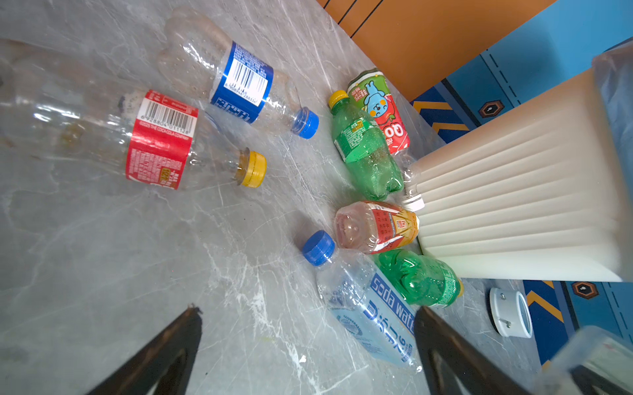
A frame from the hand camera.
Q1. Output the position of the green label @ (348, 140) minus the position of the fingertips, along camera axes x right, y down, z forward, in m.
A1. [0.053, -0.117, 0.201]

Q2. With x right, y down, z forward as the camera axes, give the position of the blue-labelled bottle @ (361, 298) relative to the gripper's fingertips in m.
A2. [0.049, 0.039, 0.110]

